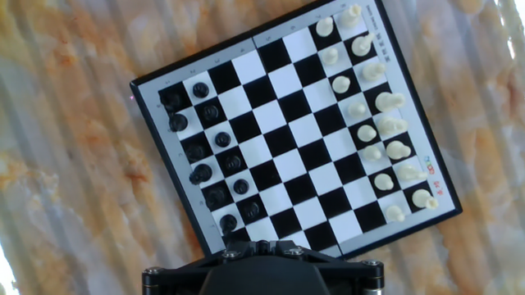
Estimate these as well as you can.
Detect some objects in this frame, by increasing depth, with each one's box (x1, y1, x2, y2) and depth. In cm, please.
white chess piece: [352, 33, 376, 57], 28.4 cm
white chess piece: [363, 62, 386, 82], 29.4 cm
white chess piece: [376, 93, 406, 112], 29.5 cm
white chess piece: [340, 4, 362, 28], 29.6 cm
black chess piece: [169, 114, 188, 132], 29.6 cm
black chess piece: [193, 82, 209, 98], 29.8 cm
white chess piece: [316, 17, 334, 37], 29.8 cm
white chess piece: [398, 164, 427, 181], 30.1 cm
white chess piece: [377, 116, 409, 135], 30.2 cm
white chess piece: [332, 76, 351, 94], 30.2 cm
white chess piece: [358, 125, 377, 143], 30.4 cm
black chess piece: [189, 164, 212, 185], 30.5 cm
black chess piece: [215, 132, 231, 148], 30.5 cm
white chess piece: [363, 146, 381, 161], 30.5 cm
white chess piece: [386, 141, 411, 160], 30.6 cm
black chess piece: [233, 179, 249, 195], 30.7 cm
white chess piece: [412, 189, 439, 210], 30.8 cm
white chess piece: [374, 174, 394, 191], 30.9 cm
black and white chessboard: [131, 0, 461, 256], 31.2 cm
white chess piece: [386, 205, 405, 222], 31.2 cm

